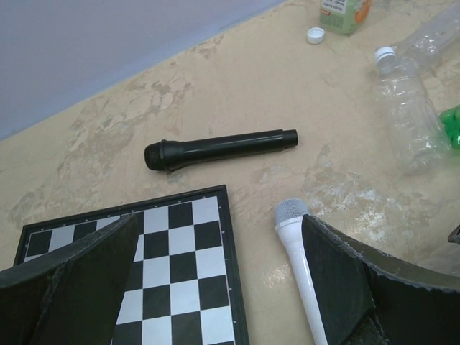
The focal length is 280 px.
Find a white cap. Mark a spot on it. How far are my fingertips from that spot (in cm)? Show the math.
Where the fingertips would meet: at (219, 221), depth ≈ 14.8 cm
White cap: at (384, 52), depth ≈ 44.0 cm
Ahead = object depth − fingertip depth = 44.0 − 14.8 = 29.2 cm
Right of the fingertips ≈ 24.6 cm
Down from the fingertips ≈ -21.9 cm
Straight-line distance = √(ahead² + right² + down²) = √(29.2² + 24.6² + (-21.9)²) = 44.0 cm
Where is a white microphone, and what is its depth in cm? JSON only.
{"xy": [290, 211], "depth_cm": 33.7}
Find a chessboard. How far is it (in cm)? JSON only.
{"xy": [182, 300], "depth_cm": 33.1}
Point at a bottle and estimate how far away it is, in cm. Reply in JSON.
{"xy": [417, 136], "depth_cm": 37.4}
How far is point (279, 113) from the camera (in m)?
0.471
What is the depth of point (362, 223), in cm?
36.1
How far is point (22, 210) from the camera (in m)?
0.461
